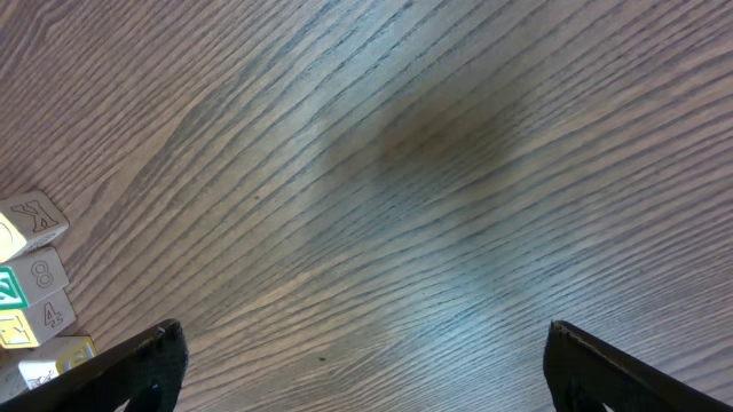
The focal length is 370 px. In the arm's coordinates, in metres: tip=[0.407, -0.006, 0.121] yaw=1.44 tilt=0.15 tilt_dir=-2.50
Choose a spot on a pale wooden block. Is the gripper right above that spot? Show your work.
Pale wooden block: pixel (31, 325)
Going straight down, the gripper lands at: (387, 194)
Gap right in the image ≈ -0.235 m
Gap up in the image ≈ -0.092 m
Image right, in the arm's axes = (cos(yaw), sin(yaw)) = (cos(1.44), sin(1.44)) = (0.130, 0.991)
Image up, in the arm's axes = (-sin(yaw), cos(yaw)) = (-0.991, 0.130)
Move = gap right * image right + gap up * image up = -0.235 * (0.130, 0.991) + (-0.092) * (-0.991, 0.130) = (0.061, -0.245) m
Target = tip + move = (0.407, -0.006) + (0.061, -0.245) = (0.468, -0.251) m
Distance to move = sqrt(0.061^2 + (-0.245)^2) = 0.252 m
Lined up (within 0.02 m)? 0.252 >= 0.02, so no
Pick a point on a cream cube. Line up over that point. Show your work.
Cream cube: pixel (64, 353)
Going straight down, the gripper lands at: (387, 194)
Gap right in the image ≈ -0.228 m
Gap up in the image ≈ -0.123 m
Image right, in the arm's axes = (cos(yaw), sin(yaw)) = (cos(1.44), sin(1.44)) = (0.130, 0.991)
Image up, in the arm's axes = (-sin(yaw), cos(yaw)) = (-0.991, 0.130)
Move = gap right * image right + gap up * image up = -0.228 * (0.130, 0.991) + (-0.123) * (-0.991, 0.130) = (0.092, -0.242) m
Target = tip + move = (0.407, -0.006) + (0.092, -0.242) = (0.499, -0.248) m
Distance to move = sqrt(0.092^2 + (-0.242)^2) = 0.259 m
Lined up before the move (within 0.02 m)? 0.259 >= 0.02, so no
